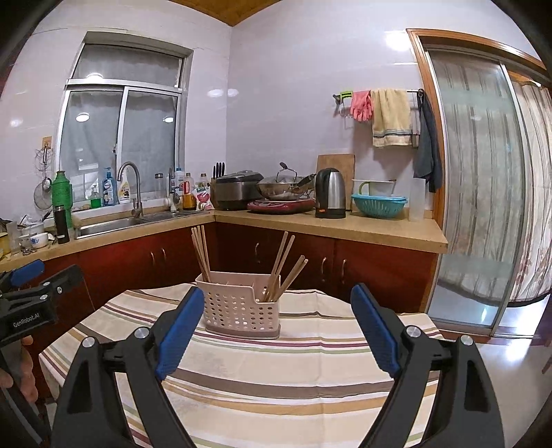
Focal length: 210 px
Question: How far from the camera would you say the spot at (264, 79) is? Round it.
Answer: About 147 cm

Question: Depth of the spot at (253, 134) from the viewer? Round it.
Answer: About 165 cm

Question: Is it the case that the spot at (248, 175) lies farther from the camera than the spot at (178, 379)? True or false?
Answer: True

